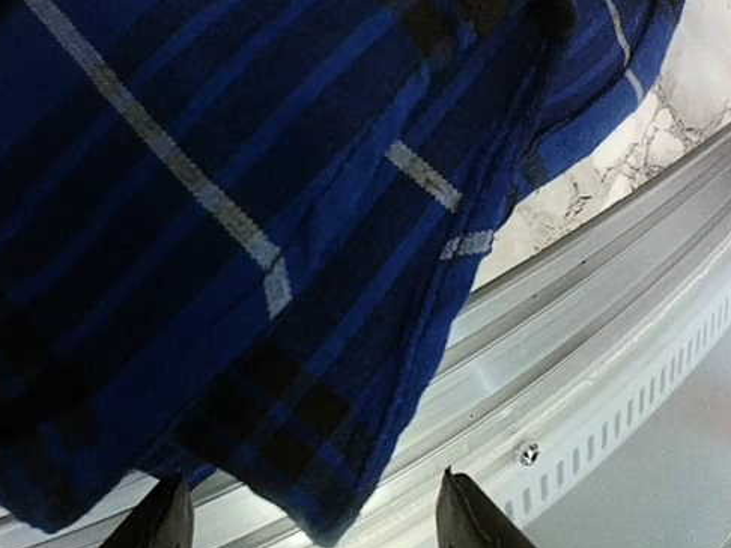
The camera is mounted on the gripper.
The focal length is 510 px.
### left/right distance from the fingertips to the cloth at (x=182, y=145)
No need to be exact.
left by 0.02 metres

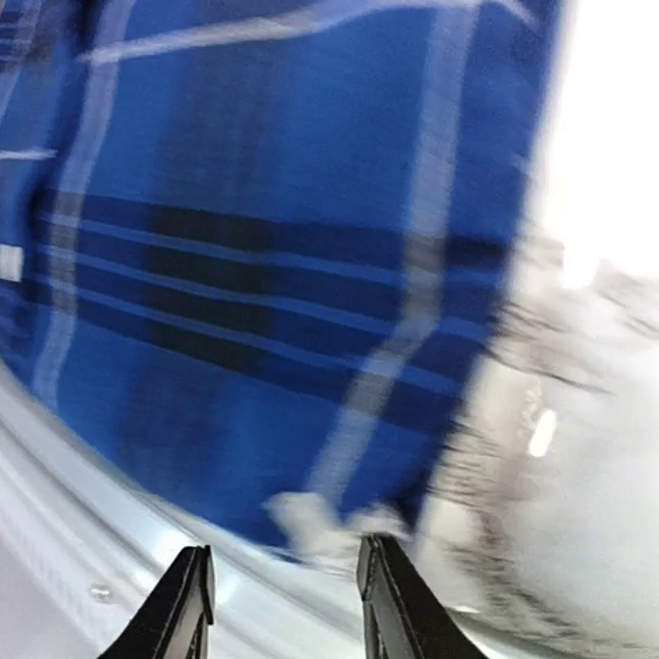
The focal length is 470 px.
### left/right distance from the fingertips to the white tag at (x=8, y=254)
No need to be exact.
left by 0.10 metres

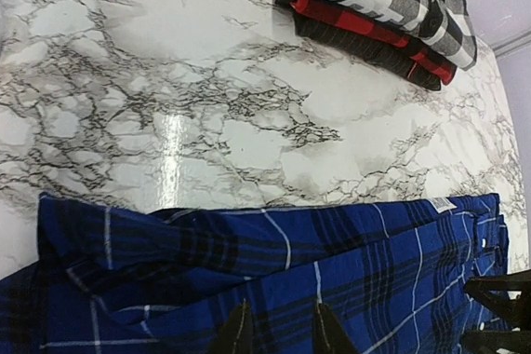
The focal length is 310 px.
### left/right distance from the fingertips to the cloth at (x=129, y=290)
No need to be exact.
left by 0.10 metres

